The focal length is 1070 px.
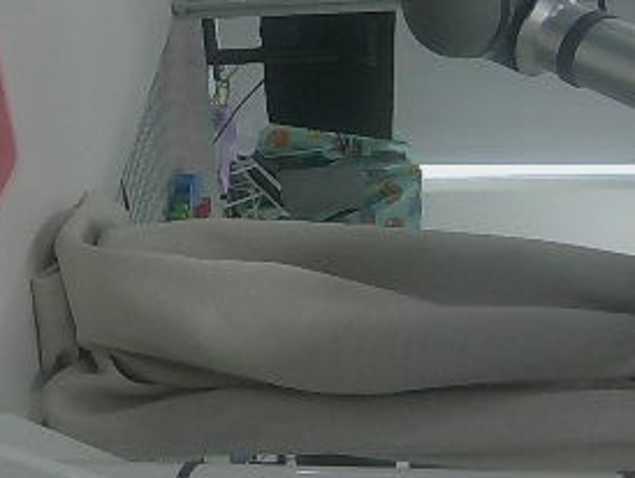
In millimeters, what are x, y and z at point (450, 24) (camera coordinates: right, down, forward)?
(155, -250, 1255)

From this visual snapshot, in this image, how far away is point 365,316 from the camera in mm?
1002

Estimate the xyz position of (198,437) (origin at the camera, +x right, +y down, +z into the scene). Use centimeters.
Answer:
(-11.0, 18.2, 99.8)

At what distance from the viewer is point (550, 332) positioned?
1.02 m

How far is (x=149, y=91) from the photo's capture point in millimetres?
1551

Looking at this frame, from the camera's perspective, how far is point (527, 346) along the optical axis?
1017mm

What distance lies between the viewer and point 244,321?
3.204ft

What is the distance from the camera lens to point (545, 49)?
1267 millimetres

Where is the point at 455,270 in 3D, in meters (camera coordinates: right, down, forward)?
(0.132, 0.029, 1.069)

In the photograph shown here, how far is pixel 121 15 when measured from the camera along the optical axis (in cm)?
137.8

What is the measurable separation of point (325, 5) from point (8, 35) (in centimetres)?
89.0

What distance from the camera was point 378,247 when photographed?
3.514 ft

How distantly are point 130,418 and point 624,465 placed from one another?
44.6cm

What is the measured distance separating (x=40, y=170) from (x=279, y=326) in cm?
27.5

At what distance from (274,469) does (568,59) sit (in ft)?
2.44

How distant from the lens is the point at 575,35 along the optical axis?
124.5 cm
